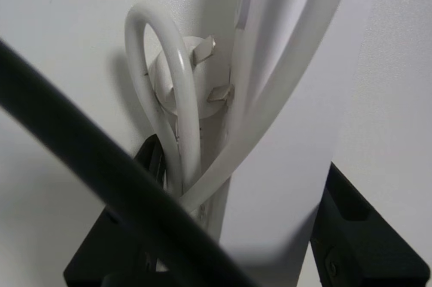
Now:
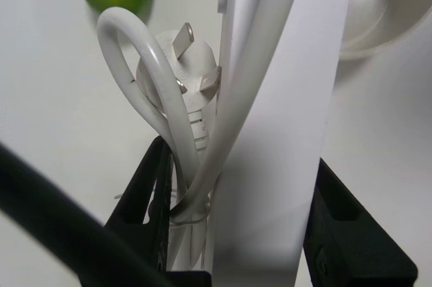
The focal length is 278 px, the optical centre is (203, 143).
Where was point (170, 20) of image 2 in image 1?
out of view
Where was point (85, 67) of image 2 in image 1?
out of view
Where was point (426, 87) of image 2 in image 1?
out of view
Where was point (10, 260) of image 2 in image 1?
out of view
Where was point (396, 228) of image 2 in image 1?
out of view
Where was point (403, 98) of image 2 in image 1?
out of view
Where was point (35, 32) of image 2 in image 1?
out of view
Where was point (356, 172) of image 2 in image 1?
out of view
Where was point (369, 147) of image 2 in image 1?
out of view
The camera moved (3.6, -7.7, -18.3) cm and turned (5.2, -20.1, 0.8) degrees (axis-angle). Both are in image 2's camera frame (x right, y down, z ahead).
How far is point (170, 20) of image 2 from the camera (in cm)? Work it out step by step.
Match in image 1: out of view, so can't triangulate
Estimated depth ≈ 27.5 cm
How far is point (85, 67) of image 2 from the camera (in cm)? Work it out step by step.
Match in image 1: out of view, so can't triangulate
Estimated depth ≈ 30.9 cm
